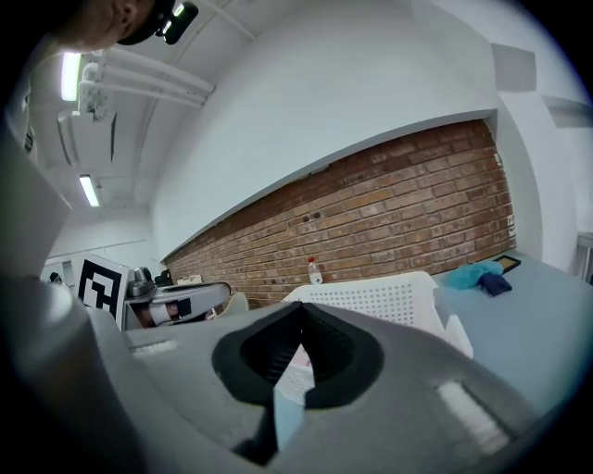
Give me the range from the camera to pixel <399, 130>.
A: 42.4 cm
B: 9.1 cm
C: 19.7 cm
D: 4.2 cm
A
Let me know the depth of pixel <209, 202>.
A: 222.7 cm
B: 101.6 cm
B
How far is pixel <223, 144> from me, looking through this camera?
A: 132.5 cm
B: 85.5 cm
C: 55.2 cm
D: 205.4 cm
B
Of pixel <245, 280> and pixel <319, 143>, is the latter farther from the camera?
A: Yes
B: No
B
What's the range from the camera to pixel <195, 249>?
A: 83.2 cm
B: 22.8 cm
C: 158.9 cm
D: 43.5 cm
C
